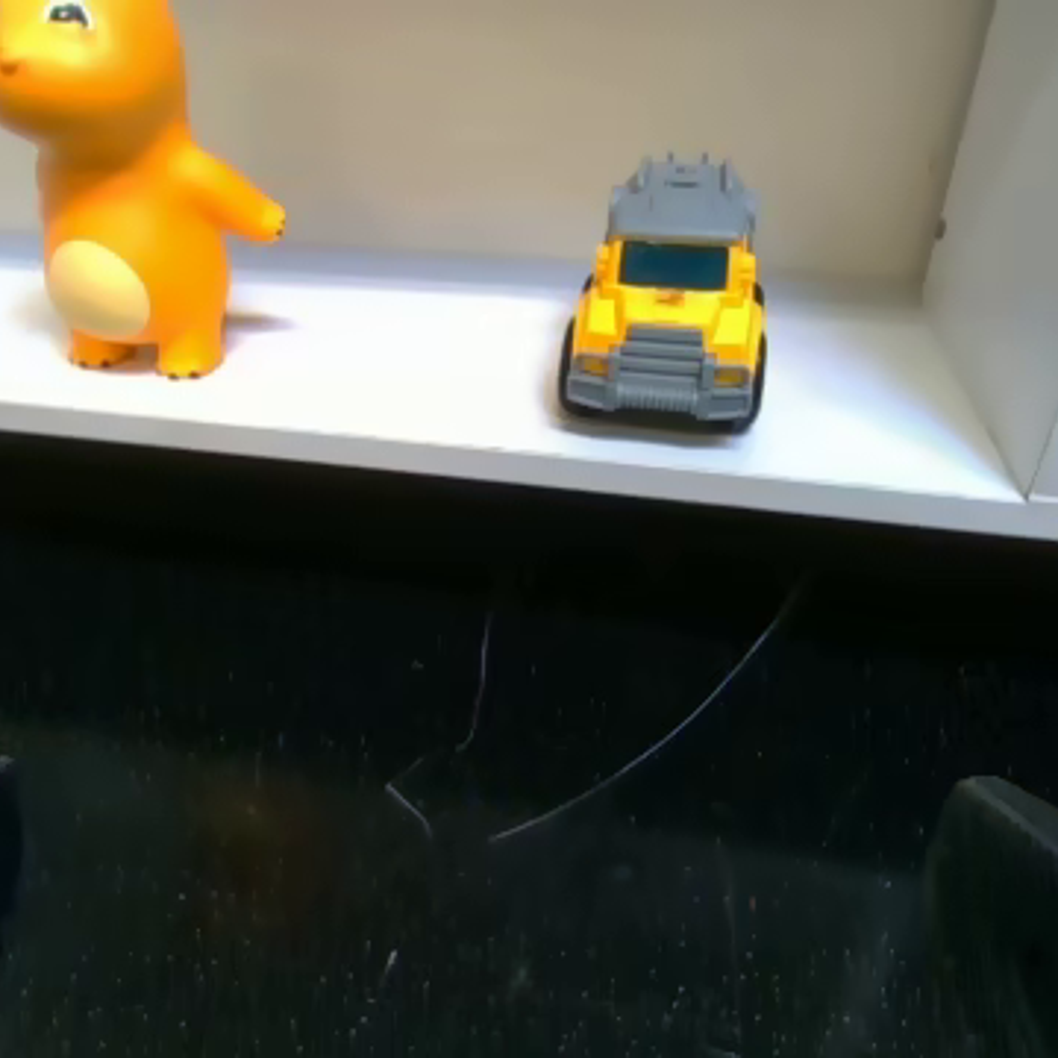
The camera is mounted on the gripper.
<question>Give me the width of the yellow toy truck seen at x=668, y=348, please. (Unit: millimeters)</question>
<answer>53 millimetres.</answer>
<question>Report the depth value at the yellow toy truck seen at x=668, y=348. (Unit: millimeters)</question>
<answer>280 millimetres.</answer>
